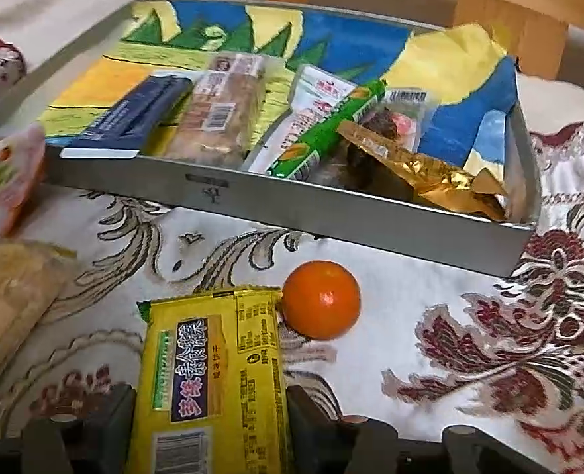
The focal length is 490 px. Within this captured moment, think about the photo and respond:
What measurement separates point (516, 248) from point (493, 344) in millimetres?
49

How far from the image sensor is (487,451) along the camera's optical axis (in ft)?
0.27

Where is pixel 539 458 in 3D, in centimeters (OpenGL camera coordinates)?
(7.6, -6.2, -12.3)

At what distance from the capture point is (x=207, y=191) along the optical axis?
25.0 cm

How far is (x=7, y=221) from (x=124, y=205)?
0.07m

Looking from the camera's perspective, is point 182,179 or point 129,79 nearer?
point 182,179

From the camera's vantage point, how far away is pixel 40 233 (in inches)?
9.24

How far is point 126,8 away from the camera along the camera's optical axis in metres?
0.42

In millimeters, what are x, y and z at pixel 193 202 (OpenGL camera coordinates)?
(-51, 19, -258)

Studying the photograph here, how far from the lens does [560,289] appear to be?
0.764 feet

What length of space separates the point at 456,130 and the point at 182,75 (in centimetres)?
20.8

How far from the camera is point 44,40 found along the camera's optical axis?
0.39 meters

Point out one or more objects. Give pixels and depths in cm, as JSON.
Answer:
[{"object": "yellow packet", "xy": [214, 408], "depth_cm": 12.7}]

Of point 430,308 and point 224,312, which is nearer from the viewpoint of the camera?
point 224,312

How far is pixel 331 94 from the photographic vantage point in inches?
13.30

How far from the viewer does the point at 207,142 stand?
0.26 metres

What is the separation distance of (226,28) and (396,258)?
29.0 cm

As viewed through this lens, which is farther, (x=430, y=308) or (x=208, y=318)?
(x=430, y=308)
